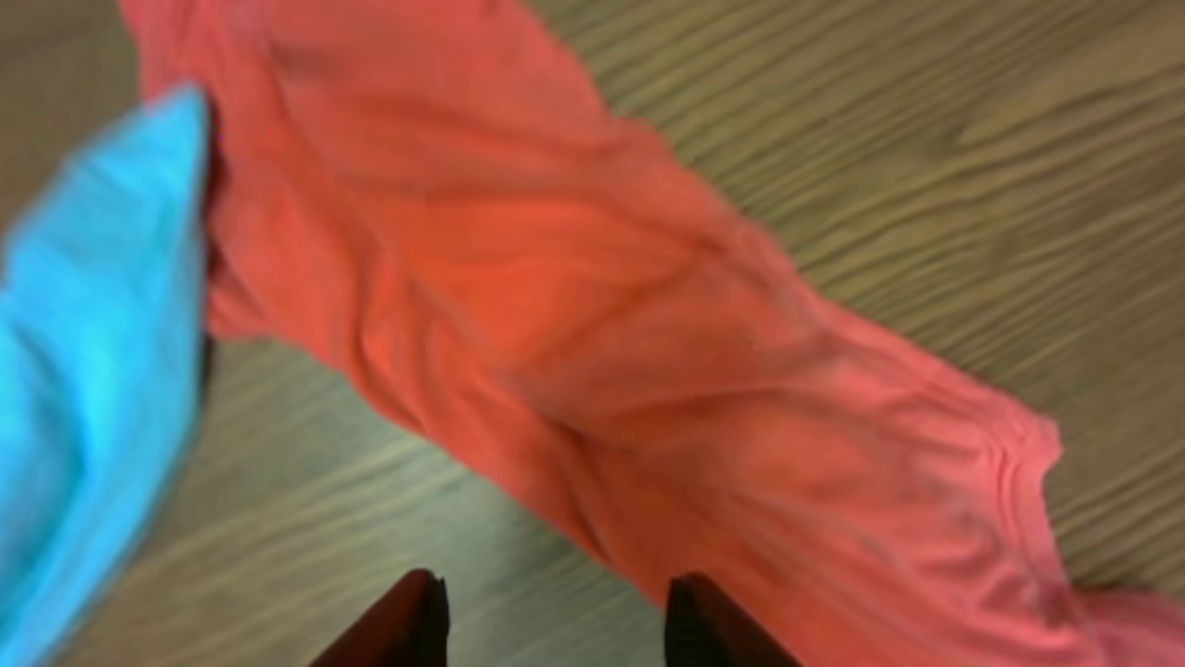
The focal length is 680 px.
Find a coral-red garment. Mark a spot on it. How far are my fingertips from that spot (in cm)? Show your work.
Where the fingertips would meet: pixel (552, 608), depth: about 9.5 cm
Coral-red garment: pixel (468, 235), depth: about 27.2 cm
Ahead = object depth - fingertip depth = 27.2 - 9.5 = 17.7 cm
Right of the fingertips: about -3.4 cm
Down from the fingertips: about -8.4 cm
Straight-line distance = sqrt(ahead^2 + right^2 + down^2) = sqrt(17.7^2 + (-3.4)^2 + (-8.4)^2) = 19.9 cm
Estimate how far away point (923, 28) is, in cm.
28.3
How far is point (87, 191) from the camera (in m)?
0.27
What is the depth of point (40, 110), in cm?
27.4
